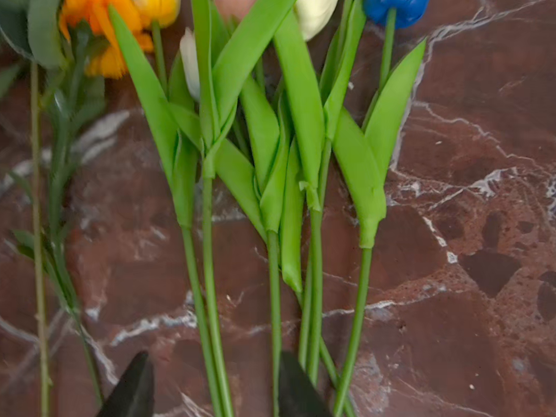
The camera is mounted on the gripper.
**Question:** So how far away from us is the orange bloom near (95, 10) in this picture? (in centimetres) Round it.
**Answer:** 16 centimetres, roughly.

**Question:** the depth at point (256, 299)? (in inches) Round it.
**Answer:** Somewhere near 8 inches.

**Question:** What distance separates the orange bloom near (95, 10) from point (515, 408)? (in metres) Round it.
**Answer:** 0.29 metres

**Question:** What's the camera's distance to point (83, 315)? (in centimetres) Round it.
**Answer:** It's about 19 centimetres away.

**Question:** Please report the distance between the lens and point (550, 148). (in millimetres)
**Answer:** That's 237 millimetres.

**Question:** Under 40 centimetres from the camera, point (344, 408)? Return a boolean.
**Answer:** true

